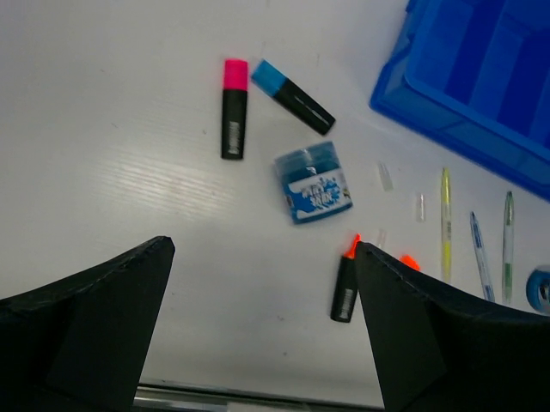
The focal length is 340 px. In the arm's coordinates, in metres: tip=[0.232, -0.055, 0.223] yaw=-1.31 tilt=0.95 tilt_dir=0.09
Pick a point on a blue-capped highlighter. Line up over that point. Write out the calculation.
Blue-capped highlighter: at (268, 77)
Spot straight below the gripper: (222, 234)
Gap right in the picture ≈ 0.043 m
Gap up in the picture ≈ 0.166 m
Picture right, in the arm's axes = (cos(yaw), sin(yaw)) = (cos(-1.31), sin(-1.31)) = (0.258, -0.966)
Picture up, in the arm's axes = (-sin(yaw), cos(yaw)) = (0.966, 0.258)
Move = gap right × picture right + gap up × picture up = 0.043 × (0.258, -0.966) + 0.166 × (0.966, 0.258) = (0.171, 0.001) m
New position = tip + move = (0.232, -0.055) + (0.171, 0.001) = (0.403, -0.054) m
Distance to move = √(0.171² + 0.001²) = 0.171 m
Already lined up (within 0.02 m)? 0.171 ≥ 0.02, so no
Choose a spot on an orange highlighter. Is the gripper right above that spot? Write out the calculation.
Orange highlighter: at (345, 298)
Spot straight below the gripper: (222, 234)
Gap right in the picture ≈ 0.134 m
Gap up in the picture ≈ -0.070 m
Picture right, in the arm's axes = (cos(yaw), sin(yaw)) = (cos(-1.31), sin(-1.31)) = (0.258, -0.966)
Picture up, in the arm's axes = (-sin(yaw), cos(yaw)) = (0.966, 0.258)
Move = gap right × picture right + gap up × picture up = 0.134 × (0.258, -0.966) + (-0.070) × (0.966, 0.258) = (-0.033, -0.148) m
New position = tip + move = (0.232, -0.055) + (-0.033, -0.148) = (0.199, -0.203) m
Distance to move = √((-0.033)² + (-0.148)²) = 0.152 m
Lined up (within 0.02 m)? 0.152 ≥ 0.02, so no
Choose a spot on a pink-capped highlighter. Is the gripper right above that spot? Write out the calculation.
Pink-capped highlighter: at (235, 75)
Spot straight below the gripper: (222, 234)
Gap right in the picture ≈ 0.009 m
Gap up in the picture ≈ 0.165 m
Picture right, in the arm's axes = (cos(yaw), sin(yaw)) = (cos(-1.31), sin(-1.31)) = (0.258, -0.966)
Picture up, in the arm's axes = (-sin(yaw), cos(yaw)) = (0.966, 0.258)
Move = gap right × picture right + gap up × picture up = 0.009 × (0.258, -0.966) + 0.165 × (0.966, 0.258) = (0.162, 0.034) m
New position = tip + move = (0.232, -0.055) + (0.162, 0.034) = (0.394, -0.021) m
Distance to move = √(0.162² + 0.034²) = 0.166 m
Lined up (within 0.02 m)? 0.166 ≥ 0.02, so no
